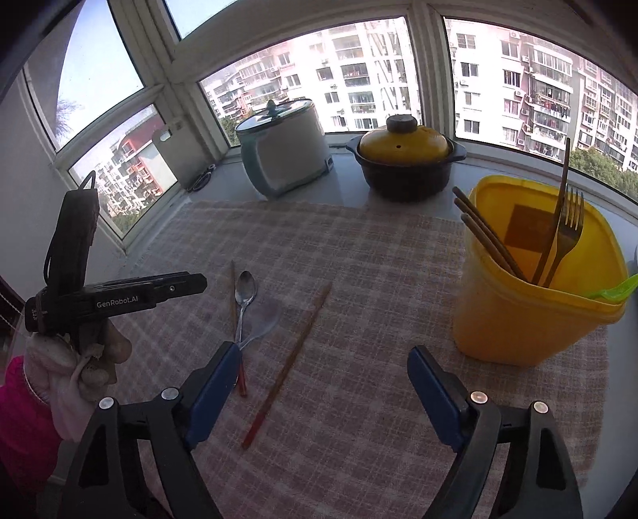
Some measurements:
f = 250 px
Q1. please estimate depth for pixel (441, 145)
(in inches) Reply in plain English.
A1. Close to 12 inches.

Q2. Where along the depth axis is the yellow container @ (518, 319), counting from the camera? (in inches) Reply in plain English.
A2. Close to 5 inches.

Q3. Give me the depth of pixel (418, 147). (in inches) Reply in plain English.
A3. About 12 inches from the camera.

